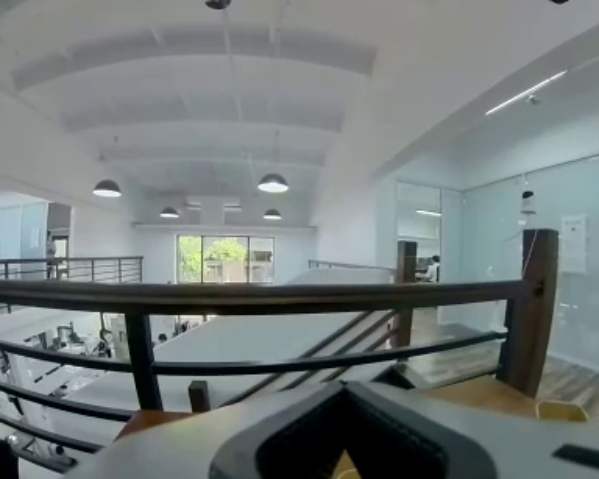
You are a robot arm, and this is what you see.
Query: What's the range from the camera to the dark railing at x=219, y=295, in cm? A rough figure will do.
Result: 59 centimeters
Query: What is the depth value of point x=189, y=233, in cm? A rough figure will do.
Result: 560 centimeters
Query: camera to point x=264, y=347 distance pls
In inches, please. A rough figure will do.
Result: 84 inches
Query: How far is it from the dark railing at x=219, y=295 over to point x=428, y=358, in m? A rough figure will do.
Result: 2.86 meters
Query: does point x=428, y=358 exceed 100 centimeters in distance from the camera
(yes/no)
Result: yes
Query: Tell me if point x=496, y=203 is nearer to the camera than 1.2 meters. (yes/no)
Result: no
